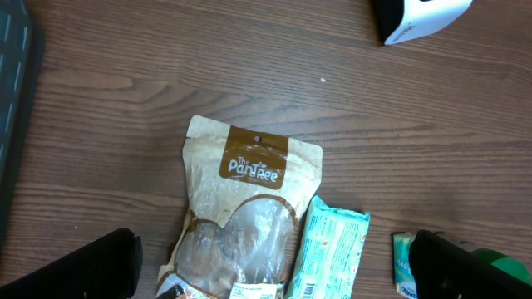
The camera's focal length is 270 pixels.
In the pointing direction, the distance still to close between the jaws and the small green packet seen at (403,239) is 18.0 cm.
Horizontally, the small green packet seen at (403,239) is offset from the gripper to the right.
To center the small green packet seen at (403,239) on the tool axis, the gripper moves 17.0 cm right and 17.4 cm down.
